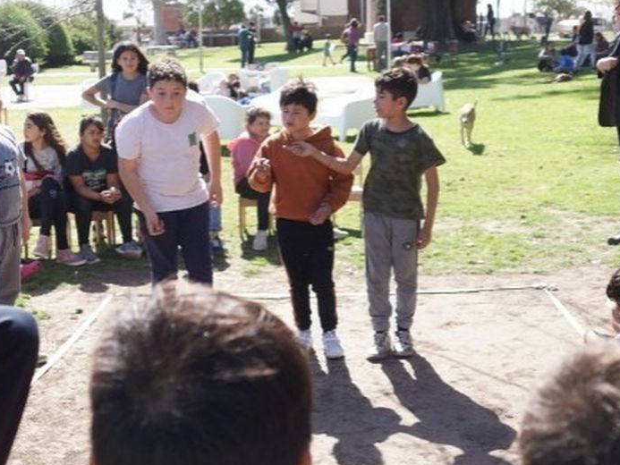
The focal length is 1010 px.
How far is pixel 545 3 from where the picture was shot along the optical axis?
70.3m

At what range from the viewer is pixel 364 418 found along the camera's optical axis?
17.6ft

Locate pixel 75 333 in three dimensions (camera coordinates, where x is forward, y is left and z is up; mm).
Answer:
(6921, 1618, -693)

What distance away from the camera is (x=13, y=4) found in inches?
1612

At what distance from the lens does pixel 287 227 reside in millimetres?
6242

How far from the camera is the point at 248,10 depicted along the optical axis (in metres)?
58.4

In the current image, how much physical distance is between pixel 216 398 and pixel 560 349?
5.19m

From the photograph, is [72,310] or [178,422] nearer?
[178,422]

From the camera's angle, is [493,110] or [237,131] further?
[493,110]

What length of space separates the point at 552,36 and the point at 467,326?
51.0 meters

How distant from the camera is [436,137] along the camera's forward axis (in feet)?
54.3

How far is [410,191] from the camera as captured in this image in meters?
6.08

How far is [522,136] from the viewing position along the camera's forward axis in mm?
16358

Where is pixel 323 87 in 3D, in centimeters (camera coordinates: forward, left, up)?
(2833, -38, 411)

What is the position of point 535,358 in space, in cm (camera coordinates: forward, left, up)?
(614, -136, -76)

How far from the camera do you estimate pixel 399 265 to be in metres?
6.19

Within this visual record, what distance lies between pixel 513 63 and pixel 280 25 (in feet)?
88.4

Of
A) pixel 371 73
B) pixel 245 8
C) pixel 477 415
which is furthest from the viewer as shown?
pixel 245 8

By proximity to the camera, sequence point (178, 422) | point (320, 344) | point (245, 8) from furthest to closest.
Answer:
point (245, 8) > point (320, 344) > point (178, 422)

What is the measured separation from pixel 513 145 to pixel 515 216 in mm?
5386

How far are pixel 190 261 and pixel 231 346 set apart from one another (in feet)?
15.9

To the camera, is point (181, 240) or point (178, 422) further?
point (181, 240)

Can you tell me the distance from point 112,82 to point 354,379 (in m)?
4.80
